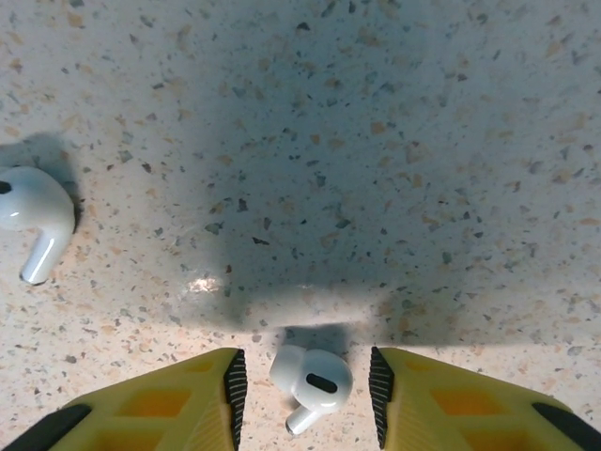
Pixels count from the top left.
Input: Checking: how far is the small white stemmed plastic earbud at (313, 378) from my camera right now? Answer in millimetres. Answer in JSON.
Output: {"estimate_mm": 91}
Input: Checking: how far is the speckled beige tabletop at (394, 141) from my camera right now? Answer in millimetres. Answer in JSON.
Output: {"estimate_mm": 78}
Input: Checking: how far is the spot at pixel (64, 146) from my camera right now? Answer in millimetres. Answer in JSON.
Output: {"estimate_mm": 87}
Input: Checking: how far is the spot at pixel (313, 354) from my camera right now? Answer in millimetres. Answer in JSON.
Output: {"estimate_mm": 96}
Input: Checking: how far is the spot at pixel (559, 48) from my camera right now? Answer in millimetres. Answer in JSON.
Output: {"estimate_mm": 68}
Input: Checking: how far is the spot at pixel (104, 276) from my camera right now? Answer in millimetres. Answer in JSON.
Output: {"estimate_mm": 101}
